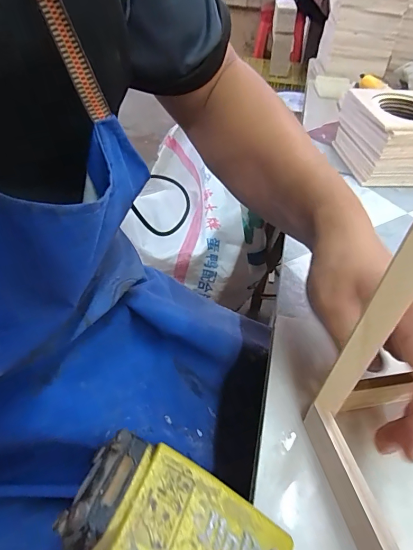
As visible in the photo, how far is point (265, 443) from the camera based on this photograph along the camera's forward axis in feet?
0.814

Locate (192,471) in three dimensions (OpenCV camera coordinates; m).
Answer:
(-0.006, 0.085, 0.157)

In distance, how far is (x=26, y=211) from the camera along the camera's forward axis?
19.2 centimetres

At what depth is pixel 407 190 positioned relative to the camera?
518 mm

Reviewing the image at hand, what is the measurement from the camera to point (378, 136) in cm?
49.5

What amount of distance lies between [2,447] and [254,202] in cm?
30.0

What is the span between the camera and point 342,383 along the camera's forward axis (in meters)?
0.213

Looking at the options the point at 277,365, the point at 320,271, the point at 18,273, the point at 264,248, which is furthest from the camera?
the point at 264,248

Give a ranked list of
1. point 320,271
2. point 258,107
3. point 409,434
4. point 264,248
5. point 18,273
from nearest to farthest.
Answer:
point 409,434 < point 18,273 < point 320,271 < point 258,107 < point 264,248

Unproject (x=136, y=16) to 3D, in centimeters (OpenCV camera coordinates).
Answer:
(-4.9, -18.3, 29.4)

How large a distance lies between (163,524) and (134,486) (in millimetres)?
18

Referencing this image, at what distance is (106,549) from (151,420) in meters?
0.207

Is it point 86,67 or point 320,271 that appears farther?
point 320,271

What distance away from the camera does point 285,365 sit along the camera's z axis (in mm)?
298

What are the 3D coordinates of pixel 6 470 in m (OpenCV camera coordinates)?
(-0.157, 0.155, 0.292)

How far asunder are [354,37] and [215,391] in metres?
0.767

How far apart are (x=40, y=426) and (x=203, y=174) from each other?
0.797m

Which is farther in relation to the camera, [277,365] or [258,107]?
[258,107]

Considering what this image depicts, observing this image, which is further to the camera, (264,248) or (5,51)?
(264,248)

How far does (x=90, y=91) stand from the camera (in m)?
0.217

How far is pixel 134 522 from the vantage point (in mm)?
137

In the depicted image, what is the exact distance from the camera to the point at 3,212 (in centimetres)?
19.4

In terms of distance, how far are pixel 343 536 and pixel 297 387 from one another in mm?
102
